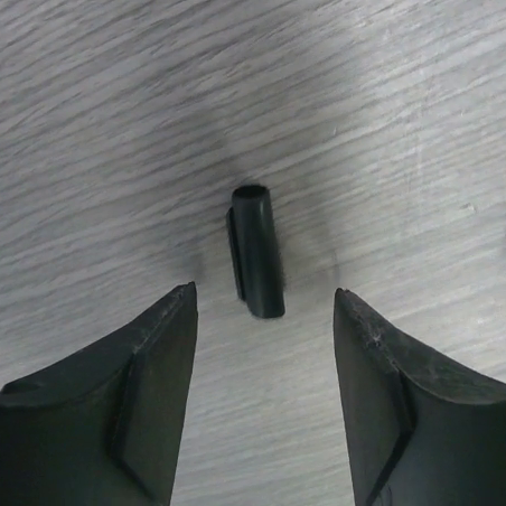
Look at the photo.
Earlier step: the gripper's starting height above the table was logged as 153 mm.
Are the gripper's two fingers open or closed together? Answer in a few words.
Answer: Open, with a gap between
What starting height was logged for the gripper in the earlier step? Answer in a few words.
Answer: 153 mm
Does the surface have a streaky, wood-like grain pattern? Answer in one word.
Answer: Yes
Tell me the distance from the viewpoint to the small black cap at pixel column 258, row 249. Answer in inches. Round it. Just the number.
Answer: 6
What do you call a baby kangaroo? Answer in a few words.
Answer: A joey
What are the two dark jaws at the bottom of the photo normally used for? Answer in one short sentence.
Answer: They are used for grasping and holding objects.
